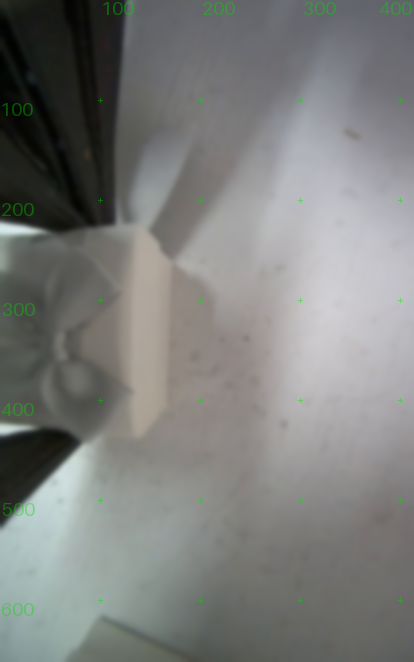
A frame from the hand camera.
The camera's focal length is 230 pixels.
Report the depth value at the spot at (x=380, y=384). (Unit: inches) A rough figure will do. 4 inches
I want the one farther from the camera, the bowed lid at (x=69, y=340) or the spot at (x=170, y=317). the spot at (x=170, y=317)
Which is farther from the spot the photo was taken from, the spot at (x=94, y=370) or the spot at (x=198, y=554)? the spot at (x=198, y=554)
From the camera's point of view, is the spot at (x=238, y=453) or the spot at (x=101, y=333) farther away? the spot at (x=238, y=453)
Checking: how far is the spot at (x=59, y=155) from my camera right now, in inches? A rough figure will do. 3 inches
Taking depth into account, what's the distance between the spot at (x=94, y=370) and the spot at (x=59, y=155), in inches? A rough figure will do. 3 inches
